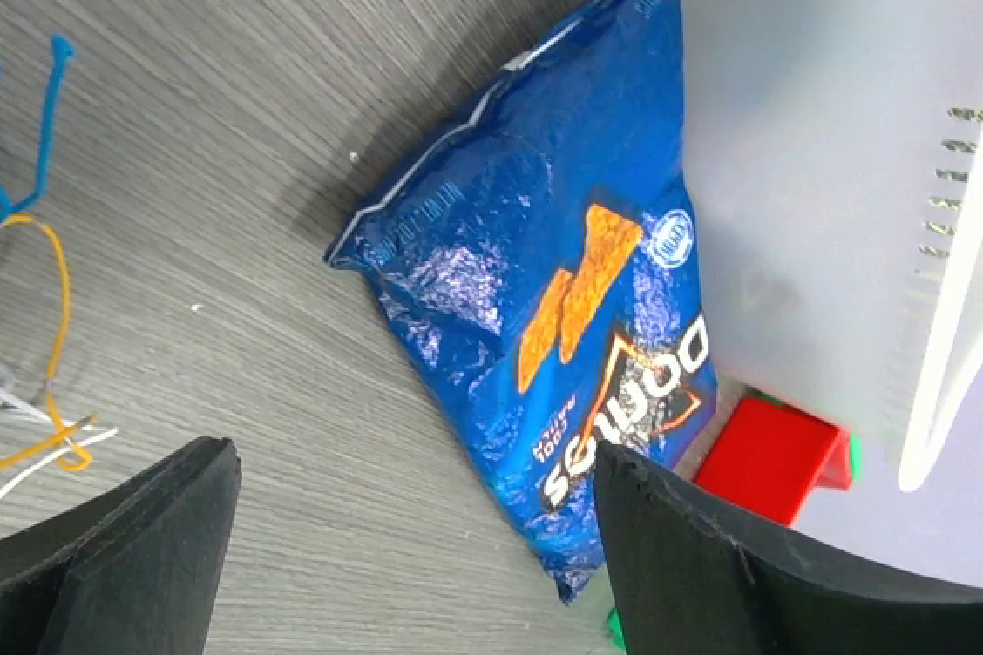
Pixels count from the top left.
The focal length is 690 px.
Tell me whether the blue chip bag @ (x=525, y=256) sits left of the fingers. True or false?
False.
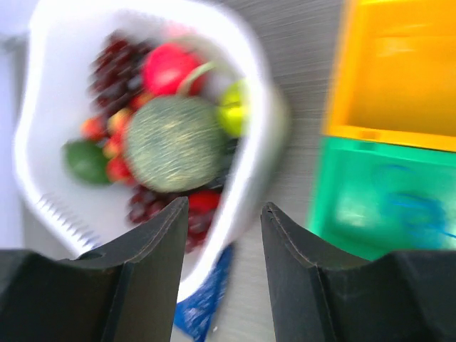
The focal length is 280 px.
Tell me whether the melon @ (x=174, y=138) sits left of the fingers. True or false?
True.
